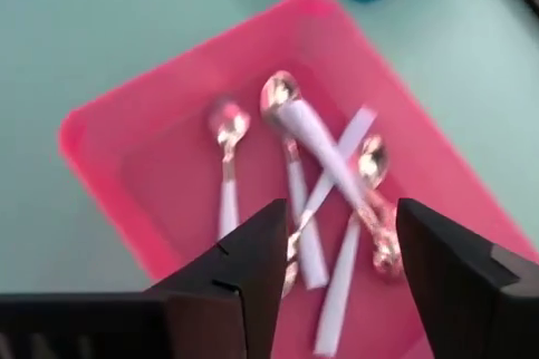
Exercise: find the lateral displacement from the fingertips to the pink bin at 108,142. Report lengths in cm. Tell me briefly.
My estimate is 14.0 centimeters to the left.

